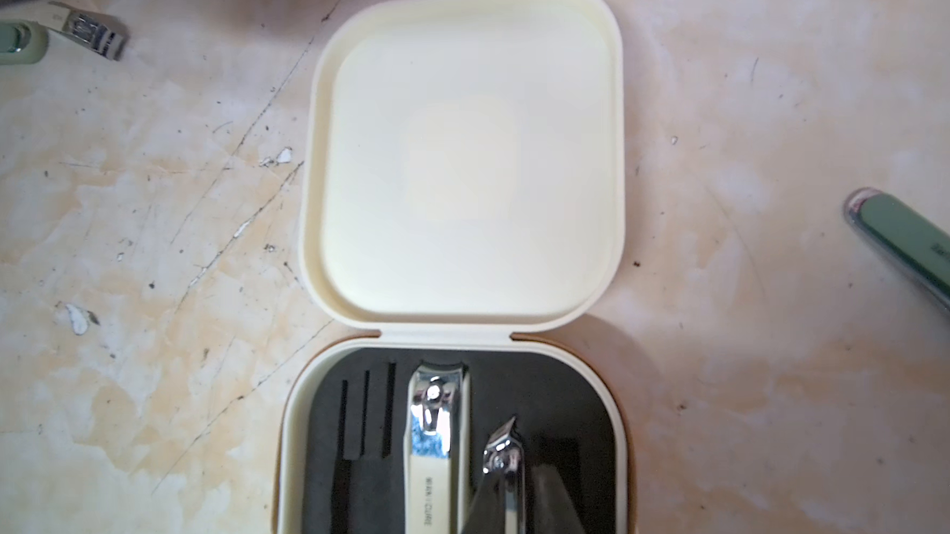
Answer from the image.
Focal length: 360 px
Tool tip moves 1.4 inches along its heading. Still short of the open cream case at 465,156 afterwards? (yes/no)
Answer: yes
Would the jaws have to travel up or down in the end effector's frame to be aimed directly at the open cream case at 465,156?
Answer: In the end effector's frame, the vertical direction toward the open cream case at 465,156 is up.
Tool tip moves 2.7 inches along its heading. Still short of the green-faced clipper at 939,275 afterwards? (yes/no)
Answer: no
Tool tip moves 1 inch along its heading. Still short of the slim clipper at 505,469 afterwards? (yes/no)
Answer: no
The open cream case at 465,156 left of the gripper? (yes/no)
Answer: yes
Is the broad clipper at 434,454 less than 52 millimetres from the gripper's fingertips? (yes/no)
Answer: yes
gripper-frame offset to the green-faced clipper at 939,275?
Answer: It's 11.8 centimetres to the right, 4.8 centimetres up and 3.1 centimetres forward in the gripper's frame.
